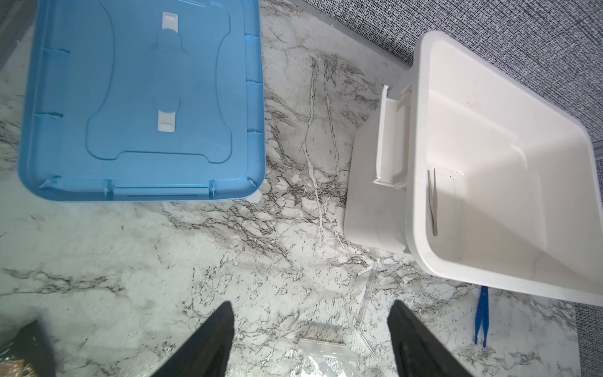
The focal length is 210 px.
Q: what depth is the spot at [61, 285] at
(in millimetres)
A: 217 mm
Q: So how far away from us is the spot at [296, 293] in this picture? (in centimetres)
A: 29.6 cm
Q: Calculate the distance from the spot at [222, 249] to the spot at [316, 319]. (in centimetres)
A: 16.1 cm
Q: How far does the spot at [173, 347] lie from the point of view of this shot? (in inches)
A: 9.4 in
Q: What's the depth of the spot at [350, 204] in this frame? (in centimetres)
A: 31.8 cm
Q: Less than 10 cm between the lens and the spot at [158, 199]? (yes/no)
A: no
